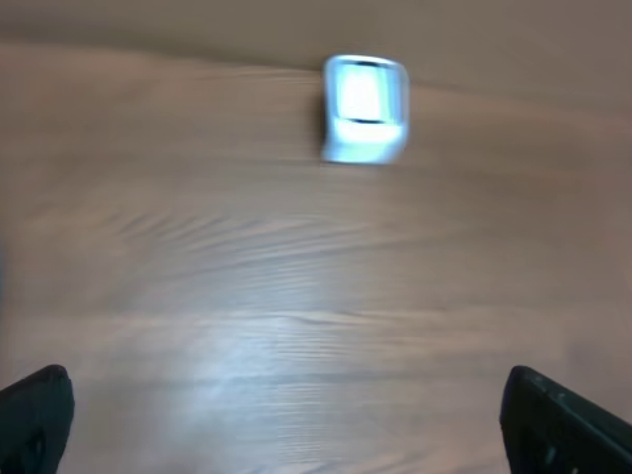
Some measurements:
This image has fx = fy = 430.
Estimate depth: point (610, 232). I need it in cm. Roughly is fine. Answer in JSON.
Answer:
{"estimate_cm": 72}
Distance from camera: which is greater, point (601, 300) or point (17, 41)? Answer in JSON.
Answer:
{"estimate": "point (601, 300)"}
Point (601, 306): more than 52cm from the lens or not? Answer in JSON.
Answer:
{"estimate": true}
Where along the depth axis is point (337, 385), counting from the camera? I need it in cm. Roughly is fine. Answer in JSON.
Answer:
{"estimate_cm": 50}
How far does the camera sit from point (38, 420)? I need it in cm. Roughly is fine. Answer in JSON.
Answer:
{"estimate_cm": 7}
